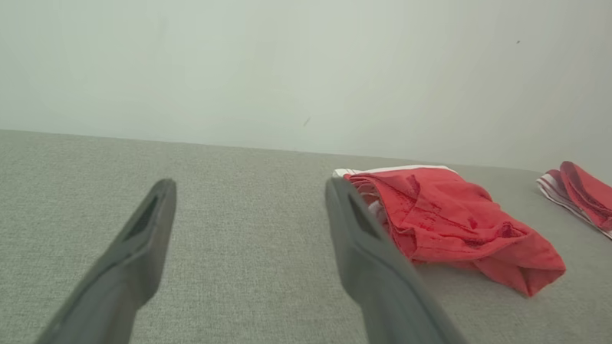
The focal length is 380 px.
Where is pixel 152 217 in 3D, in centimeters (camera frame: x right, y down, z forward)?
(-3.7, 1.1, 8.5)

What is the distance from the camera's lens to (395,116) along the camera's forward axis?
2.474 feet

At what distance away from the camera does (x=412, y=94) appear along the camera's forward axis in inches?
29.28

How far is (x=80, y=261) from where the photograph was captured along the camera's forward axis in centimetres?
24.7

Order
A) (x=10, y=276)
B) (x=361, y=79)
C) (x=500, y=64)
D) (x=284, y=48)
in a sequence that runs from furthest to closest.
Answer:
(x=500, y=64) > (x=361, y=79) > (x=284, y=48) > (x=10, y=276)

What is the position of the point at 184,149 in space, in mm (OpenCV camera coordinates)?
(-155, -29, 458)

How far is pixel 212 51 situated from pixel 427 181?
438mm

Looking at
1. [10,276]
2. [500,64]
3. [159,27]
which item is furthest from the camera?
[500,64]

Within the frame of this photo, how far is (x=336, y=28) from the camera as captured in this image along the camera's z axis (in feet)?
2.13

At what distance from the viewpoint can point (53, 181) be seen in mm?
329

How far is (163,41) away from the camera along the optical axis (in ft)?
1.89

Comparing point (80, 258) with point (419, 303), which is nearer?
point (419, 303)

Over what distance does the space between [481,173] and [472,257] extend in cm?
36.4

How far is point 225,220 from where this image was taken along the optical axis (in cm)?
33.0

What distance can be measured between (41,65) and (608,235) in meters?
0.84

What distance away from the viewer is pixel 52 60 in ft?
1.76

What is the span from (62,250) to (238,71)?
45.2cm

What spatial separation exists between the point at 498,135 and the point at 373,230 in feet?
2.79

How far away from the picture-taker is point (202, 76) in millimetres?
618

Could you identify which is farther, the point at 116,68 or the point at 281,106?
the point at 281,106

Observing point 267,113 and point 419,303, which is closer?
point 419,303

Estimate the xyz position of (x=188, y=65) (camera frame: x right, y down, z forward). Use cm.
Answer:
(-19.7, -18.1, 60.3)

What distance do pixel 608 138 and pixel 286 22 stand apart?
80.2cm
